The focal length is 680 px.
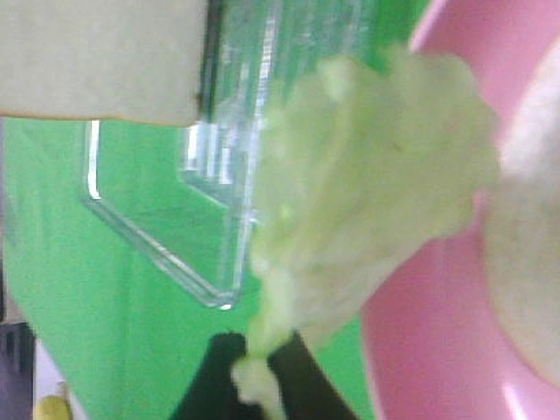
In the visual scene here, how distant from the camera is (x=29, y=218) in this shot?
1.816 ft

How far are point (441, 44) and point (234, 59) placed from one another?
0.14 m

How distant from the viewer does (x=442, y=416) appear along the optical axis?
18.3 cm

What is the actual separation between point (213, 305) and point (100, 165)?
124mm

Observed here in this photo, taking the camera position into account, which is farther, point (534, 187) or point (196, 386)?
point (534, 187)

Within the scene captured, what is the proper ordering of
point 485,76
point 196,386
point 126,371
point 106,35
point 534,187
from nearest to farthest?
point 196,386, point 534,187, point 485,76, point 106,35, point 126,371

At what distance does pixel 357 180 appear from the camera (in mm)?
116

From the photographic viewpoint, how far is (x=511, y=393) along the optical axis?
0.540 feet

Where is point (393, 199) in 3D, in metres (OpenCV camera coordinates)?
(0.020, -0.002, 0.122)

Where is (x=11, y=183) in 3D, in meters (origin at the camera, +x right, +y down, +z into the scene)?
(-0.236, -0.024, 0.592)

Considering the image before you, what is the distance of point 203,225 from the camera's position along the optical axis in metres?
0.29

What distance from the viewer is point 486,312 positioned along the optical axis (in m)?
0.16

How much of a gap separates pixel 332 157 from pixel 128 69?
191 millimetres

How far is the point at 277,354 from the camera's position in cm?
10.6

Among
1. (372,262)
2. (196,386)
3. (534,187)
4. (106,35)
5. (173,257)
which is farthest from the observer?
(106,35)

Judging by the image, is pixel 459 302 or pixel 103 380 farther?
pixel 103 380

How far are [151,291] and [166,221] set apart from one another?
0.10m

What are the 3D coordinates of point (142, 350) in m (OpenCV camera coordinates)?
(-0.079, 0.081, 0.392)

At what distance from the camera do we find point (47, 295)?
53.3cm

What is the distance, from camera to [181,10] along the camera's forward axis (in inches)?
11.21

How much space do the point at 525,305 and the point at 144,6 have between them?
0.635 feet

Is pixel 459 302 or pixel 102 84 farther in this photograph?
pixel 102 84
